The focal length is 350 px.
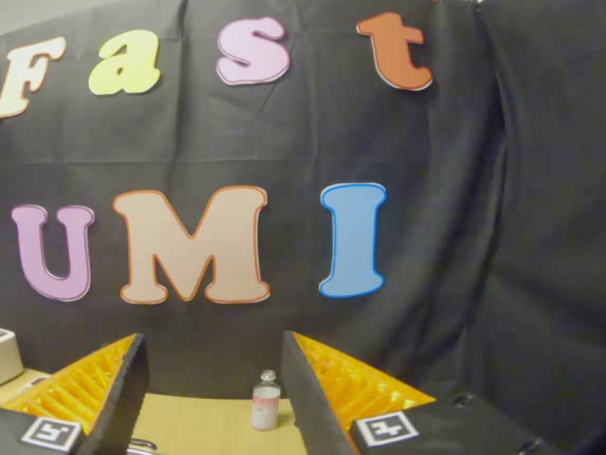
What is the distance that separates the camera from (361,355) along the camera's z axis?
2.815ft

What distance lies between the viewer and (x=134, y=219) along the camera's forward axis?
74.5cm

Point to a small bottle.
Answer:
[265,404]

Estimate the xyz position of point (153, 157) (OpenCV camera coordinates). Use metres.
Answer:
(-0.359, -0.194, 0.749)

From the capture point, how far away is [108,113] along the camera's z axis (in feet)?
2.386

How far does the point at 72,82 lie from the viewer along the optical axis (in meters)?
0.711

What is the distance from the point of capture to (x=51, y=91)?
0.701 m

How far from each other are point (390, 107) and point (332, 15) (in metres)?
0.369

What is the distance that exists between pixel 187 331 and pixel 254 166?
49.9 cm

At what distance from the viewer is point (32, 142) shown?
0.692 metres

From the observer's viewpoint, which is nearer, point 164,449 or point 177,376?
point 164,449

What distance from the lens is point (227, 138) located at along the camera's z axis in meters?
0.787

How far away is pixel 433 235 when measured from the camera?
2.816 feet

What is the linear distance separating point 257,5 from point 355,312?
1013 mm

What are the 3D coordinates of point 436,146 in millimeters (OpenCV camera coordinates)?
(377, -235, 862)

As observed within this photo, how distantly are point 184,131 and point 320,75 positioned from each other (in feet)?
1.321

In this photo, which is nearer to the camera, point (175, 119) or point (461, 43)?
point (175, 119)

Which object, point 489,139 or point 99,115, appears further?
point 489,139
